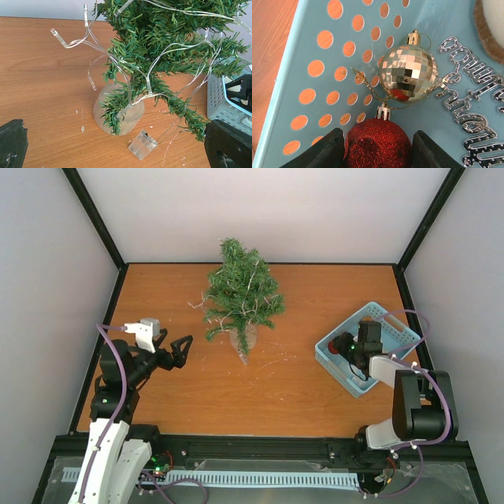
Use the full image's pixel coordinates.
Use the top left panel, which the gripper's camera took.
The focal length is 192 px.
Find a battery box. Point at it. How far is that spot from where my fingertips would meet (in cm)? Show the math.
Where the fingertips would meet: pixel (116, 132), depth ≈ 9.5 cm
Battery box: pixel (143, 144), depth ≈ 31.8 cm
Ahead = object depth − fingertip depth = 31.8 − 9.5 = 22.3 cm
Right of the fingertips ≈ 4.8 cm
Down from the fingertips ≈ 10.2 cm
Distance = √(ahead² + right² + down²) = √(22.3² + 4.8² + 10.2²) = 25.0 cm
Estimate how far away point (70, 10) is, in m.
0.641
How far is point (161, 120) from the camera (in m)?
0.438
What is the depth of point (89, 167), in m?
0.313
